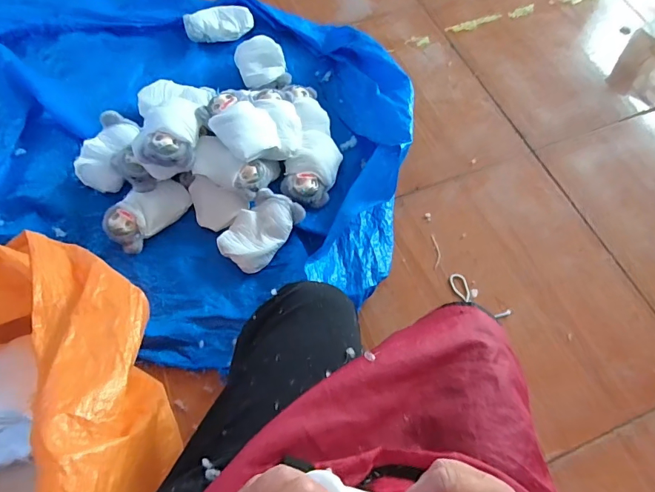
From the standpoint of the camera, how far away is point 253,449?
397 millimetres

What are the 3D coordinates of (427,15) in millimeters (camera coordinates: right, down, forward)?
(291, -673, 1227)

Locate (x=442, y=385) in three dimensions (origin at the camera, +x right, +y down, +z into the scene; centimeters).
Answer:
(13.7, 16.6, 49.9)

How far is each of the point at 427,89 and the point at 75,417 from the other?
1.04 metres

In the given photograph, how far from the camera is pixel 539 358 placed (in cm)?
83.0

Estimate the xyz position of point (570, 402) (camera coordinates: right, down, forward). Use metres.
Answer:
(0.462, 0.297, 0.796)

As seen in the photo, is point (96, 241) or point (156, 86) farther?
point (156, 86)

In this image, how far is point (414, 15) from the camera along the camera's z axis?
1223 mm

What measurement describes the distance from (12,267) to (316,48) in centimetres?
88.0

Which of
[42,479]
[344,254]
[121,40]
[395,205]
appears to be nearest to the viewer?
[42,479]

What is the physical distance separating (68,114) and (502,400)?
3.636 ft

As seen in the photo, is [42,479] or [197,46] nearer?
[42,479]

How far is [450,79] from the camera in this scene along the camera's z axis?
1126 mm

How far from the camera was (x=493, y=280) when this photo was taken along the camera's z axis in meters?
0.89

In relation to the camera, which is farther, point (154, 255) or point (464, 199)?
point (464, 199)

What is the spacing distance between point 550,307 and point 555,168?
0.37 m

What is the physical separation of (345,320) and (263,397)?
143 mm

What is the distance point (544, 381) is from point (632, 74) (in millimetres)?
1065

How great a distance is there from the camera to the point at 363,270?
82.9cm

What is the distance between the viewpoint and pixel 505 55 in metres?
1.18

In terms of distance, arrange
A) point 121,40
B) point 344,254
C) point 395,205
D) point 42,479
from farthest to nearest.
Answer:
point 121,40
point 395,205
point 344,254
point 42,479

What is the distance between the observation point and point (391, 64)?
1.02 metres

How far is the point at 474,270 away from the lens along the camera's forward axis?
0.90 metres
